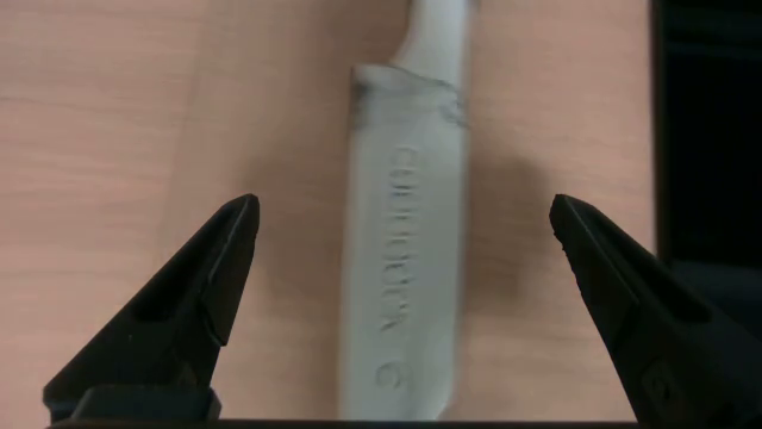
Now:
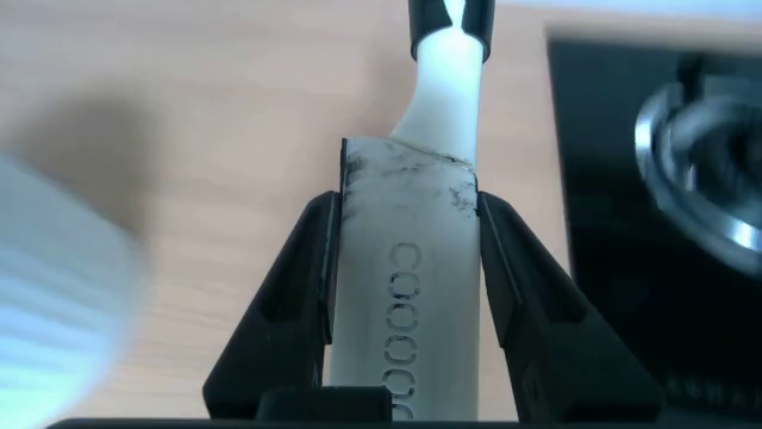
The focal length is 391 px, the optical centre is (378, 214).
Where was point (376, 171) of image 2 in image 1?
moved
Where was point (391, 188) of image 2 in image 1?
moved
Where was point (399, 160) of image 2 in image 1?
moved
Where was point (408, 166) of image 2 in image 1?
moved
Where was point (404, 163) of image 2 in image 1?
moved
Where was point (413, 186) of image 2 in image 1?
moved
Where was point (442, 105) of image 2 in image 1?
moved
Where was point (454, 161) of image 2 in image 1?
moved
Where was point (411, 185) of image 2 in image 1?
moved
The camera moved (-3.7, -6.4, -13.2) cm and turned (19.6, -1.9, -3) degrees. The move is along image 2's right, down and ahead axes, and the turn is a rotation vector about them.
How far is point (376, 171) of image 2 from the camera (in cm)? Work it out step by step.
Match in image 1: it moved, so can't triangulate
Depth by eye ≈ 12.8 cm
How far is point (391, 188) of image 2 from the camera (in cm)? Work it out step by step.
Match in image 1: it moved, so can't triangulate
Depth by eye ≈ 12.5 cm
